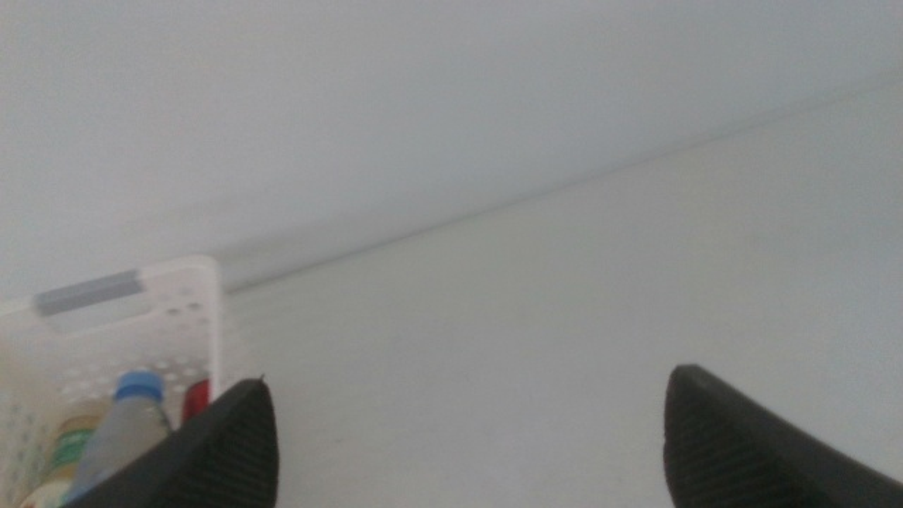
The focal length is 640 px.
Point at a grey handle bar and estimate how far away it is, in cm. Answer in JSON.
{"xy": [86, 294], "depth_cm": 44.8}
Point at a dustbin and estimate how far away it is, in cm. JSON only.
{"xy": [185, 305], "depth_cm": 47.3}
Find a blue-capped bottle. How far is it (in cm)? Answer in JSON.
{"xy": [130, 414], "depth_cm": 44.2}
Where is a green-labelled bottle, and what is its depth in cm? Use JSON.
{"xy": [69, 455], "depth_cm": 46.4}
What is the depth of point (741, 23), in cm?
59.0
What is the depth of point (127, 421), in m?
0.435
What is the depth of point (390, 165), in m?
0.587
